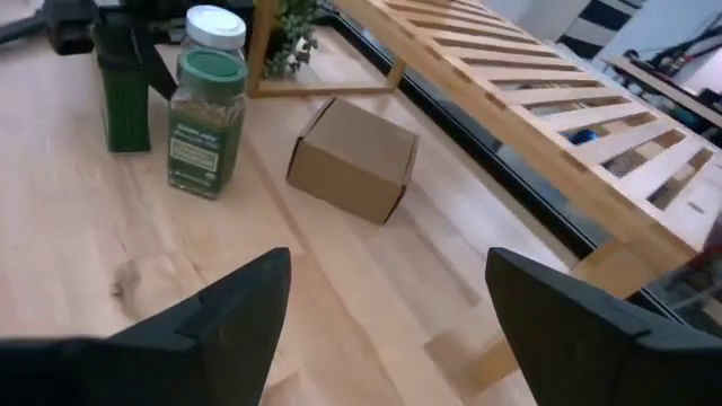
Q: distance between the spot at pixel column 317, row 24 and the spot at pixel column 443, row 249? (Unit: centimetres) Straight-line distance, the spot at pixel column 317, row 24 to the spot at pixel column 443, row 249: 52 centimeters.
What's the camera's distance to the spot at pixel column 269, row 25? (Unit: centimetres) From where the picture was taken, the spot at pixel column 269, row 25 is about 38 centimeters away.
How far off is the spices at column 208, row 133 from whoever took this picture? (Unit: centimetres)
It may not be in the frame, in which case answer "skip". The camera is separated from the spices at column 208, row 133 by 26 centimeters.
